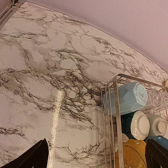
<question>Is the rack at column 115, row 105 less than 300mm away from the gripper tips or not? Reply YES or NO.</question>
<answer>YES</answer>
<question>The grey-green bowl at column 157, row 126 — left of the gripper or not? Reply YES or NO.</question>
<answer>NO</answer>
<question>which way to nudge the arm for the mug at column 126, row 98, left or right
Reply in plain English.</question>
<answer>To line up with the mug at column 126, row 98, the gripper must shift right.</answer>
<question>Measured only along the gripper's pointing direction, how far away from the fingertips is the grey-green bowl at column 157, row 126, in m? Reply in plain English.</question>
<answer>The approach depth from the fingertips to the grey-green bowl at column 157, row 126 is about 0.206m.</answer>
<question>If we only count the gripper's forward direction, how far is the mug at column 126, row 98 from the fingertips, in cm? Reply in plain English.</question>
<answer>Along the tool axis, the mug at column 126, row 98 sits beyond the tool tip by 17.8cm.</answer>
